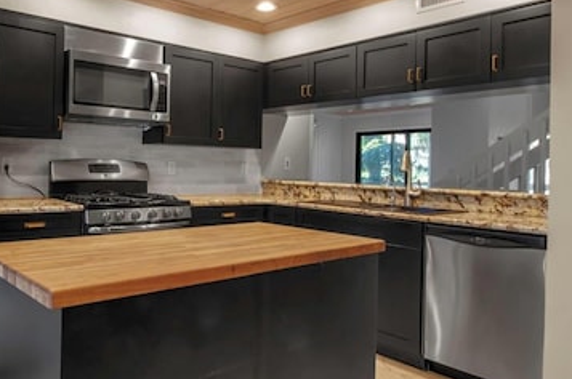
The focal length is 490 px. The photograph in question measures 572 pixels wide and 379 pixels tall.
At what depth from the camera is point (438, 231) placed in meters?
2.98

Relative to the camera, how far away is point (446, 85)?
3322 millimetres

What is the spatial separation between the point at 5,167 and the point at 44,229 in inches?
27.2

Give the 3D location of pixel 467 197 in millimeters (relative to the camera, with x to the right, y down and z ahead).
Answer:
(1174, 45, 3570)

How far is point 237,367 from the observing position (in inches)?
57.3

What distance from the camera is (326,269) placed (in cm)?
173

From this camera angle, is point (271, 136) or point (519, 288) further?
point (271, 136)

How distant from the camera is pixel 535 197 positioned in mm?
3238

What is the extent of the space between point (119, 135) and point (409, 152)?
86.1 inches

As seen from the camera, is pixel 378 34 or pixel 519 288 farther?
pixel 378 34

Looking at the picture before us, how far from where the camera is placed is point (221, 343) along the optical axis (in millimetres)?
1410

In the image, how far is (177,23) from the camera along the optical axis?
3.83 meters

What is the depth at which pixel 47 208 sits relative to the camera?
8.72 feet

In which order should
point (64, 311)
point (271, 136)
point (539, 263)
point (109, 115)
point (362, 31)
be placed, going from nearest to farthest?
point (64, 311), point (539, 263), point (109, 115), point (362, 31), point (271, 136)

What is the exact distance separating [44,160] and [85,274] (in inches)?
96.8

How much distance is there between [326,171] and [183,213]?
142 cm

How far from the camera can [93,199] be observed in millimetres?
3162

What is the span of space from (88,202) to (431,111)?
98.4 inches

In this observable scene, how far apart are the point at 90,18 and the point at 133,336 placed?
2791 millimetres

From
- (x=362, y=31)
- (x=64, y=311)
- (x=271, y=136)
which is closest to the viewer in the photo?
(x=64, y=311)

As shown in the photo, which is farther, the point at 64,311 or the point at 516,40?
the point at 516,40

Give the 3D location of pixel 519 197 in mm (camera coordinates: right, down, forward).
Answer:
(1384, 39, 3302)

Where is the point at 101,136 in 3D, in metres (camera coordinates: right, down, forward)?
(-1.40, -0.40, 3.53)
